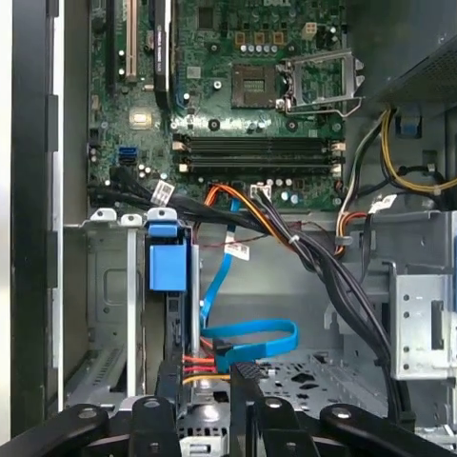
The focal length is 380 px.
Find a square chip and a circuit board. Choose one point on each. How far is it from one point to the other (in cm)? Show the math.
Square chip: pixel (254, 81), depth ≈ 36.2 cm
Circuit board: pixel (223, 118), depth ≈ 36.2 cm
Gap across the image ≈ 4.7 cm
Depth gap = 36.2 - 36.2 = 0.0 cm
Total distance = √(gap across the image² + depth gap²) = √(4.7² + 0.0²) = 4.7 cm
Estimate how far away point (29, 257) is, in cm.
20.4
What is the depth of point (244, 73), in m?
0.361
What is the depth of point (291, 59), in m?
0.357
